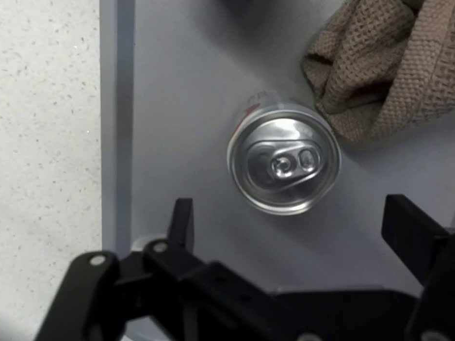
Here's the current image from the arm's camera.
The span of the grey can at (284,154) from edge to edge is 56mm.
